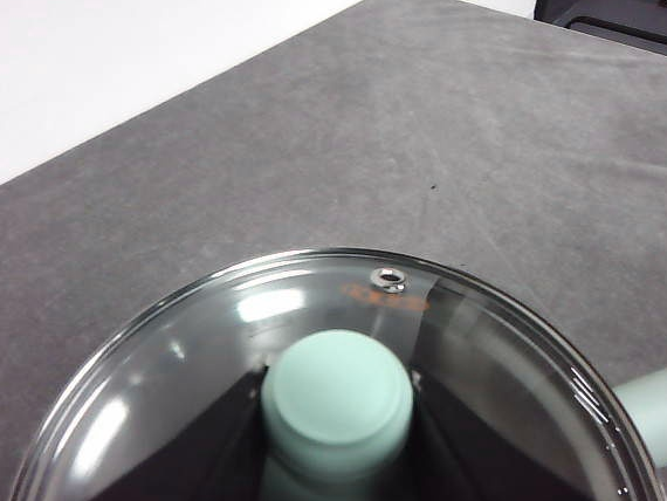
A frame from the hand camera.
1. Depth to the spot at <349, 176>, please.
0.455 metres
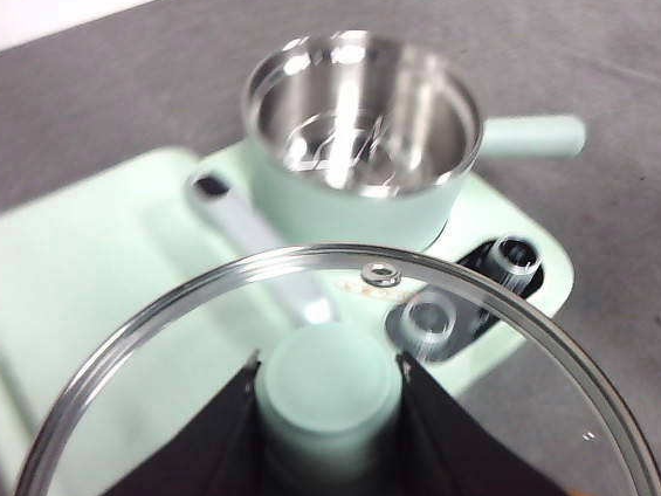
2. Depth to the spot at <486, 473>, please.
0.075 metres
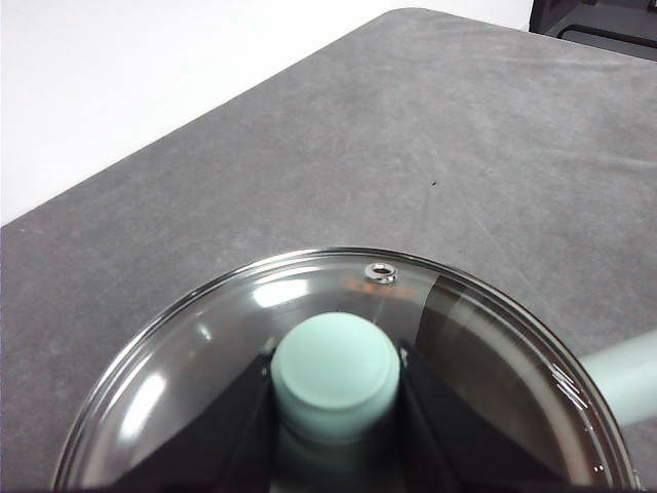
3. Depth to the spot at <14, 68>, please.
0.387 metres
